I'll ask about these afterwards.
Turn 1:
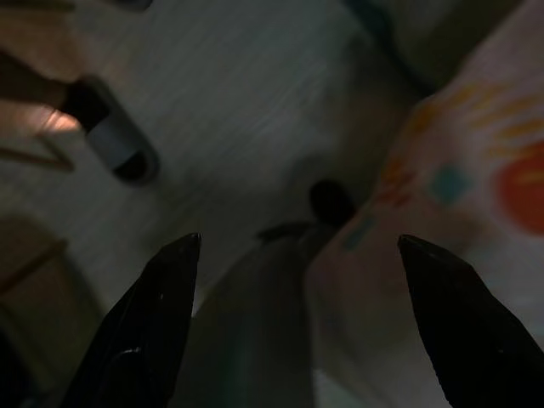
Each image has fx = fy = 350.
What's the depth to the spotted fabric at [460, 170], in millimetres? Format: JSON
{"value_mm": 133}
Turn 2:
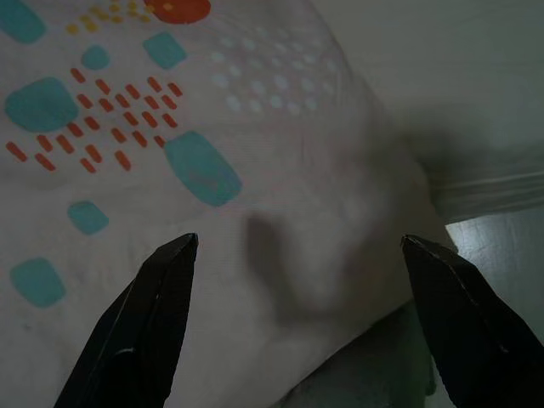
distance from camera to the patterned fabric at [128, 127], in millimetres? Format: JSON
{"value_mm": 191}
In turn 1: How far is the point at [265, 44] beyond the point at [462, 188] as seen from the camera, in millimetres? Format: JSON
{"value_mm": 466}
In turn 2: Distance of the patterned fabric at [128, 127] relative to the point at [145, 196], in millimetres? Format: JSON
{"value_mm": 40}
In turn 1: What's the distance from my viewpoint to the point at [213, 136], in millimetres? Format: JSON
{"value_mm": 622}
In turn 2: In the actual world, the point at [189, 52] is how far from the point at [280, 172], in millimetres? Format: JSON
{"value_mm": 86}
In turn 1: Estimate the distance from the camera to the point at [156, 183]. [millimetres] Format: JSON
{"value_mm": 641}
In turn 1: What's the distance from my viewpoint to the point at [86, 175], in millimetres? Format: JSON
{"value_mm": 660}
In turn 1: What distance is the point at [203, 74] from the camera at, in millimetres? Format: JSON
{"value_mm": 614}
